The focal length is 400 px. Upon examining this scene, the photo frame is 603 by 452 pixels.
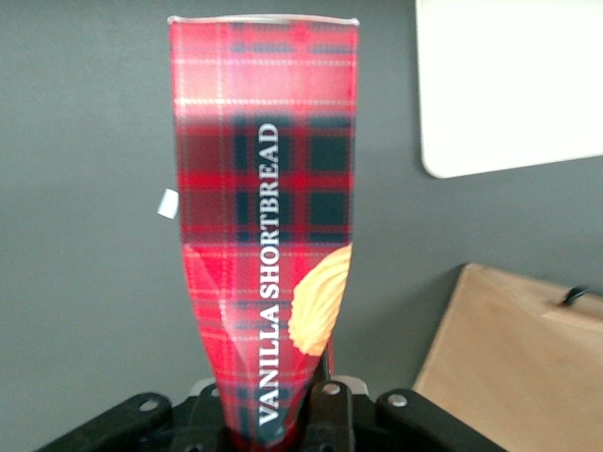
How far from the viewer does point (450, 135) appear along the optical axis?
1.784ft

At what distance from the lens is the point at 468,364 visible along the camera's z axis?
21.22 inches

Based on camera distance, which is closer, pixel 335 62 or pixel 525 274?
pixel 335 62

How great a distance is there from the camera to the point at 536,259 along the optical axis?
2.020ft

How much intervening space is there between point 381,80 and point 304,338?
48.4 centimetres

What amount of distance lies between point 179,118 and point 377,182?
0.487 meters

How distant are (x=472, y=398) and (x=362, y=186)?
320mm

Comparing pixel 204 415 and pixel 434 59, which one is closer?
pixel 204 415

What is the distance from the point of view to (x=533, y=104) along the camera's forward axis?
1.789 feet

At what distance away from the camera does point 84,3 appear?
463mm

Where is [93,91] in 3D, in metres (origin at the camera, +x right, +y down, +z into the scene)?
(-0.255, -0.165, 0.488)

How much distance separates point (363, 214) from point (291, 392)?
479 millimetres

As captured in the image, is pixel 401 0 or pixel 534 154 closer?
pixel 401 0

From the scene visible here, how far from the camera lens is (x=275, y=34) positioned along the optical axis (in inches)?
3.39

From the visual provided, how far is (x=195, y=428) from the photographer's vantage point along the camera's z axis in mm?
94

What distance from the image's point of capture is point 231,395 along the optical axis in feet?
0.333

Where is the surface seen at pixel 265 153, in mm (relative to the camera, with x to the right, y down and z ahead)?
(-8, -17, 93)
